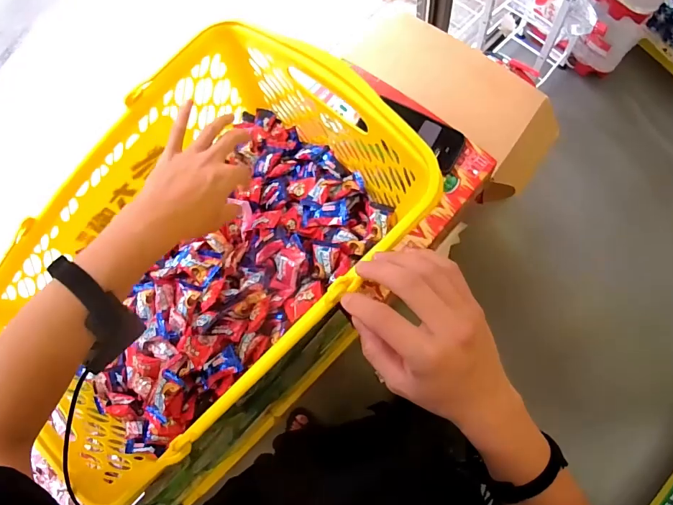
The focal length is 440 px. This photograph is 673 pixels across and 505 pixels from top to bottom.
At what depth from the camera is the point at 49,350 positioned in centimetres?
27.5

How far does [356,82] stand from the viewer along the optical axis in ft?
1.25

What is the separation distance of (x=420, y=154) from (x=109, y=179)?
1.114ft

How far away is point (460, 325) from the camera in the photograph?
0.927 ft

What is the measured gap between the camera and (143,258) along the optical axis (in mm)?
338

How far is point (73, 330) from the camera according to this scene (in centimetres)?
29.3

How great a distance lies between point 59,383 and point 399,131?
347mm

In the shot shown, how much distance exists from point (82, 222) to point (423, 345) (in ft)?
1.35

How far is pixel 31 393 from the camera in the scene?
0.26 meters

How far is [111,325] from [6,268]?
199 millimetres

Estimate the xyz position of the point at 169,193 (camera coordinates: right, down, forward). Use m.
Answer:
(-0.146, -0.056, 0.370)

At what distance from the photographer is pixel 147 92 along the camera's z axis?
0.42 metres

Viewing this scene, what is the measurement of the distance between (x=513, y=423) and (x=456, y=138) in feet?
1.42

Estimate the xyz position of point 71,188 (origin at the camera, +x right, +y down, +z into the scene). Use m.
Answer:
(-0.282, -0.079, 0.412)

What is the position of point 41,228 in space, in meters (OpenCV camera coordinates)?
(-0.323, -0.039, 0.411)

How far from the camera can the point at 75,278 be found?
0.32m

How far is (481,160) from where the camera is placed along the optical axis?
61.8 cm

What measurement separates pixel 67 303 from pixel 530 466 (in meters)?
0.40
